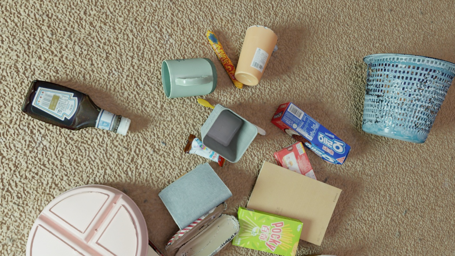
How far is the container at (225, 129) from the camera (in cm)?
70.5
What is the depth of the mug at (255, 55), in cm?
75.9
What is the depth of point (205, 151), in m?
0.729
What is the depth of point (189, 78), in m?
0.656
